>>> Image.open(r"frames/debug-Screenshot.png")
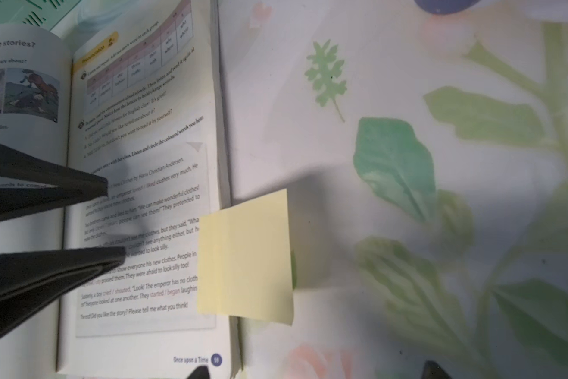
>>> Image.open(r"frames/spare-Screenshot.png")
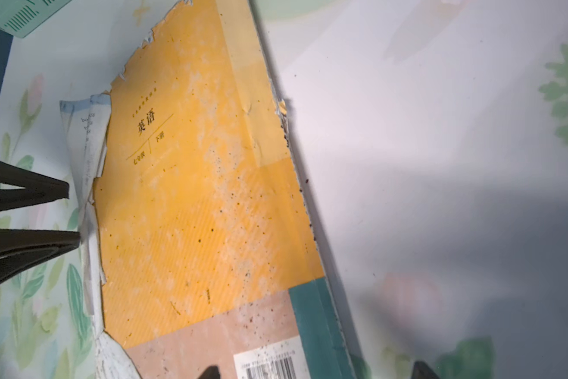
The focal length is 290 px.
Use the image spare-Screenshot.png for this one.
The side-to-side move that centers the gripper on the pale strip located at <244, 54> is 39 millimetres to the left.
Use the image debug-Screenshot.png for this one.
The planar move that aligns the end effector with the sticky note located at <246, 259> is 29 millimetres to the left and 5 millimetres up.
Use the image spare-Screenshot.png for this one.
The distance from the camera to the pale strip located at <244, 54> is 176 millimetres.
